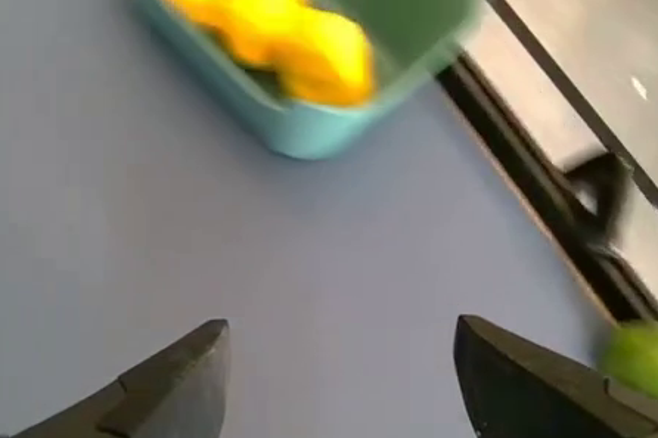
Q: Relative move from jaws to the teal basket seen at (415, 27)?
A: 7.2 cm to the right, 9.4 cm up and 26.6 cm forward.
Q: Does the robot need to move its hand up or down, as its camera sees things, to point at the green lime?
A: Down.
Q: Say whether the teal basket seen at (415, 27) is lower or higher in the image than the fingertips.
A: Higher.
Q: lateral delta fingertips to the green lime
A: 20.8 cm to the right.
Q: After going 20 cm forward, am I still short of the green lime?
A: Nope.
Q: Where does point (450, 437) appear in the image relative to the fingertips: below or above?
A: Below.
